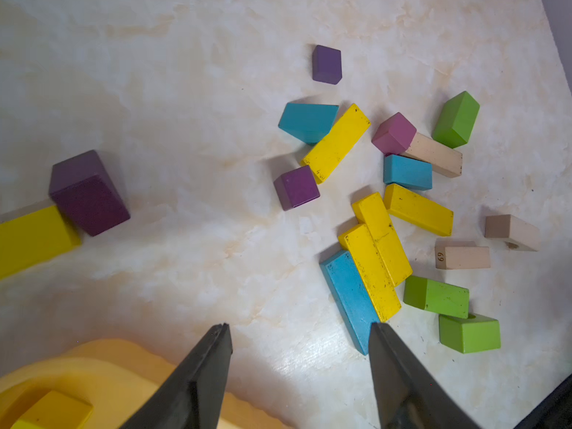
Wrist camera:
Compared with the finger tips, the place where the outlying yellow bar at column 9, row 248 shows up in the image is higher.
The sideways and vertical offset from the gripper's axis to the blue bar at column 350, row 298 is 0.051 meters to the right and 0.098 meters down.
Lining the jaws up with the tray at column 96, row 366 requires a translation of 0.103 meters to the left and 0.040 meters down.
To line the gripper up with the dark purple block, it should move 0.142 meters to the left and 0.015 meters up.
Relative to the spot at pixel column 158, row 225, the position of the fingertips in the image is lower.
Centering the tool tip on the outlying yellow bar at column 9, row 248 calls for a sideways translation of 0.185 meters to the left.
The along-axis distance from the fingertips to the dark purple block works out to 0.090 meters.
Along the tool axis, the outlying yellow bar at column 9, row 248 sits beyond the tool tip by 0.065 meters.
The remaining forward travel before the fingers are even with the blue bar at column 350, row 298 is 0.109 meters.
